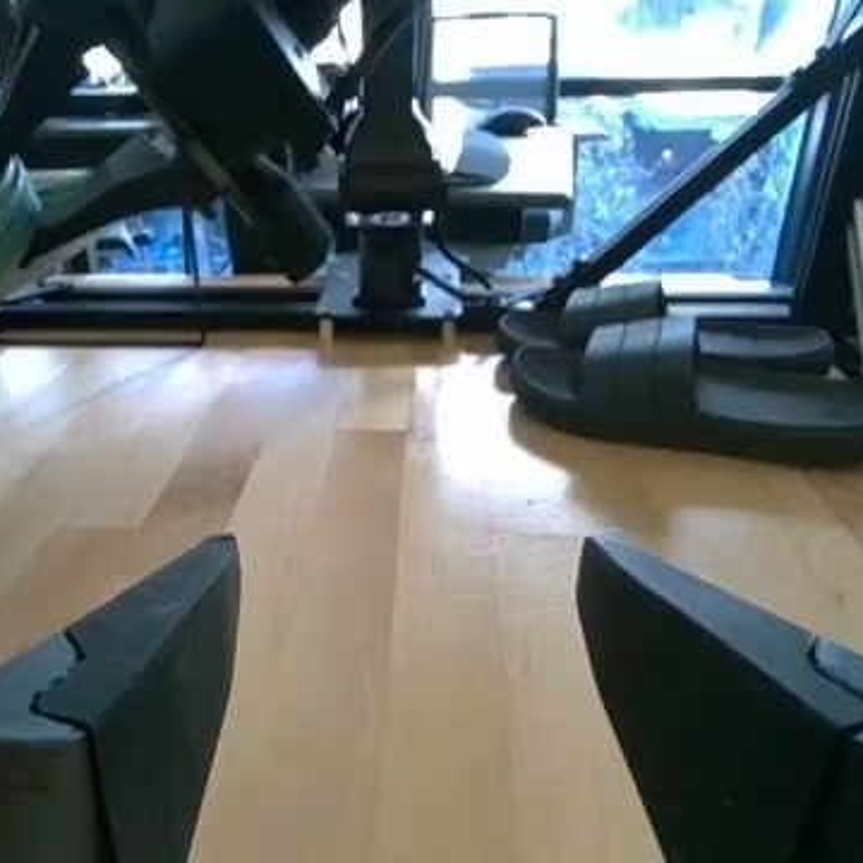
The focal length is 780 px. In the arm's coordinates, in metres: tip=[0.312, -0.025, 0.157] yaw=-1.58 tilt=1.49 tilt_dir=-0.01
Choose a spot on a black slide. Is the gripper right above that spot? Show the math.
Black slide: pixel (636, 391)
Spot straight below the gripper: below the image
Gap right in the image: about 0.171 m
Gap up in the image: about 0.359 m
Image right, in the arm's axes = (cos(yaw), sin(yaw)) = (cos(-1.58), sin(-1.58)) = (-0.009, -1.000)
Image up, in the arm's axes = (-sin(yaw), cos(yaw)) = (1.000, -0.009)
Move = gap right * image right + gap up * image up = 0.171 * (-0.009, -1.000) + 0.359 * (1.000, -0.009) = (0.357, -0.174) m
New position = tip + move = (0.312, -0.025) + (0.357, -0.174) = (0.669, -0.199) m
Length of the move = sqrt(0.357^2 + (-0.174)^2) = 0.397 m
Lined up (within 0.02 m)? 0.397 >= 0.02, so no
